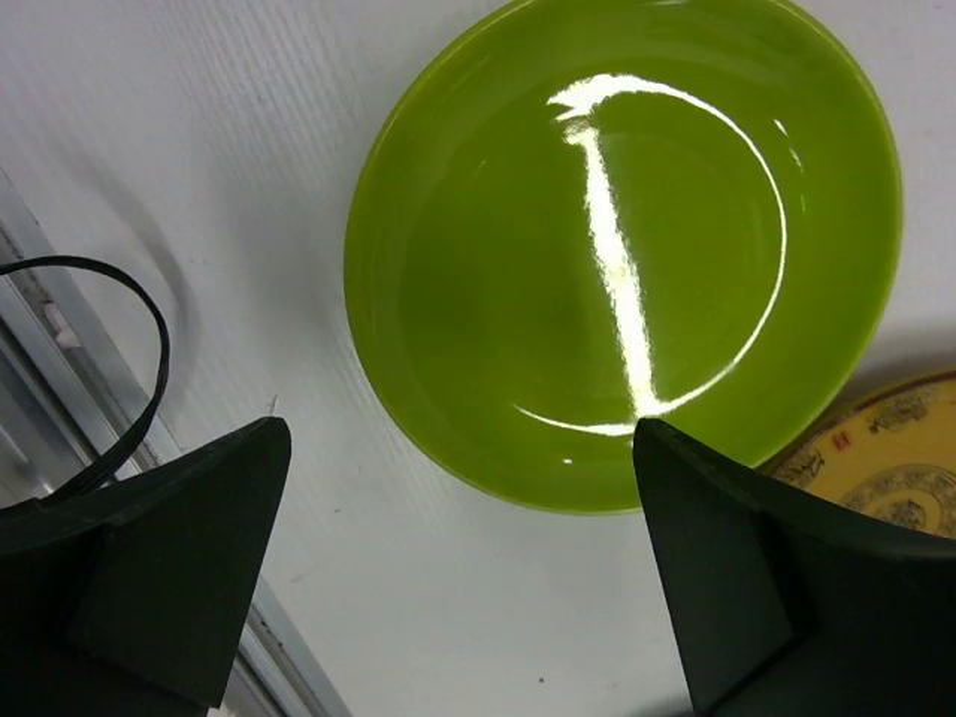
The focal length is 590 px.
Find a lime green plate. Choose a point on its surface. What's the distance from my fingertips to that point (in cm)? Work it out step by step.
Where the fingertips would meet: at (459, 431), depth ≈ 14.9 cm
Lime green plate: at (625, 208), depth ≈ 17.0 cm
Ahead = object depth - fingertip depth = 17.0 - 14.9 = 2.1 cm
Right of the fingertips ≈ 4.8 cm
Down from the fingertips ≈ -6.3 cm
Distance = √(ahead² + right² + down²) = √(2.1² + 4.8² + (-6.3)²) = 8.2 cm
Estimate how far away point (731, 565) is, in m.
0.091
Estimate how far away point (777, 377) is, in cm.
18.6
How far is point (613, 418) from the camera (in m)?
0.197
